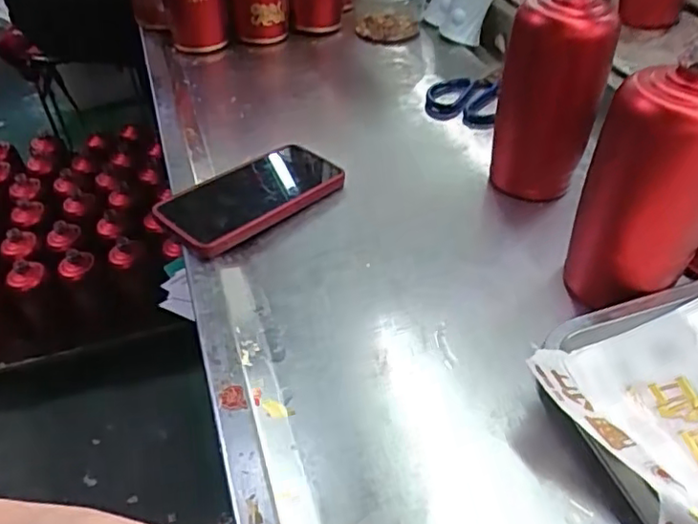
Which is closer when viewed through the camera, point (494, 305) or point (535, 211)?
point (494, 305)

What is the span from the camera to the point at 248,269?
19.71 inches

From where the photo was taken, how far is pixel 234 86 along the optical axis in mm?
852

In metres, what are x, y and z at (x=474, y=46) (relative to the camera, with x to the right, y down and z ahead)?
(0.186, -0.319, 0.907)

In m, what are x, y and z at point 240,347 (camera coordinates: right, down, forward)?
(-0.076, 0.060, 0.429)

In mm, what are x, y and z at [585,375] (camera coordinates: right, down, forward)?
(153, 73, 396)

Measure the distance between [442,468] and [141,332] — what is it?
38.63 inches

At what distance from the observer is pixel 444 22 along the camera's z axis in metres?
0.915

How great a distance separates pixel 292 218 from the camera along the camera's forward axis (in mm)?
547

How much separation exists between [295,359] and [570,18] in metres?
0.340

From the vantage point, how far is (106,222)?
4.126 feet

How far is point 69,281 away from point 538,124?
3.214ft

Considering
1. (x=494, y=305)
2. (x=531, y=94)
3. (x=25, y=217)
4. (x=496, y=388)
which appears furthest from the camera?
(x=25, y=217)

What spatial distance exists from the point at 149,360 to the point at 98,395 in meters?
0.126

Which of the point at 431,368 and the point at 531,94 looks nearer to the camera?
the point at 431,368

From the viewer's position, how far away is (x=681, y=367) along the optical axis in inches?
16.03

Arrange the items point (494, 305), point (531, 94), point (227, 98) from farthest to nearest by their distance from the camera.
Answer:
point (227, 98), point (531, 94), point (494, 305)

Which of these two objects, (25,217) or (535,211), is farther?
(25,217)

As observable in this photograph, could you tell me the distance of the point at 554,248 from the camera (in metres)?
0.513

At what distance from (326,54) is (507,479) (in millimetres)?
706

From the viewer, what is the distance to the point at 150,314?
1217 millimetres

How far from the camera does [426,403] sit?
398mm

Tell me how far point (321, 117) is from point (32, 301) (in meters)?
0.783
